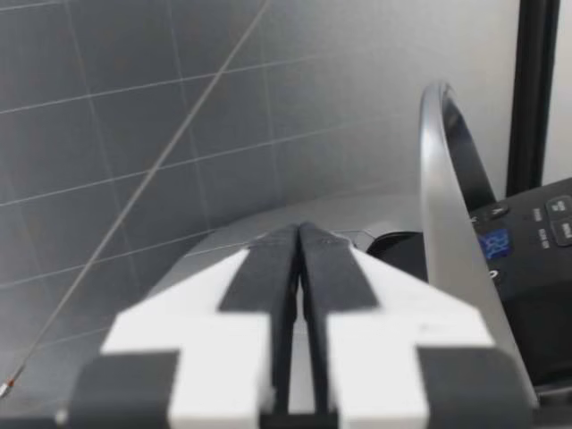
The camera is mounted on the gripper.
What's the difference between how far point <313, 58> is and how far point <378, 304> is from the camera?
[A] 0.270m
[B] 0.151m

[A] 0.270m

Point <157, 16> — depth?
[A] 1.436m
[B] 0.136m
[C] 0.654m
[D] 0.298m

[D] 0.298m

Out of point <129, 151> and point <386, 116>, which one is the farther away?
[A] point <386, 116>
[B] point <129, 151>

[A] point <386, 116>

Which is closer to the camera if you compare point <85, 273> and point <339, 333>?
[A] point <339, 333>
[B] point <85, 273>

[A] point <339, 333>

